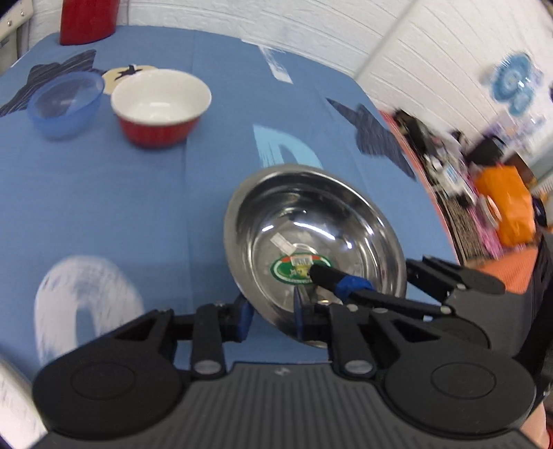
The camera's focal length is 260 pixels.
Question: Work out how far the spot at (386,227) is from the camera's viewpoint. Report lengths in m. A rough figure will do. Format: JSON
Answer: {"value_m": 0.21}

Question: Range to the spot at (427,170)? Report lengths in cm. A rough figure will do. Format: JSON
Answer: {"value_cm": 74}

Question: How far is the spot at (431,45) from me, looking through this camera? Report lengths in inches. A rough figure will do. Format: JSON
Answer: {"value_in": 23}

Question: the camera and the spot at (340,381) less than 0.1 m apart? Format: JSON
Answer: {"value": true}

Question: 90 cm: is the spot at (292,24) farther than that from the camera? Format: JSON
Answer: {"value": false}

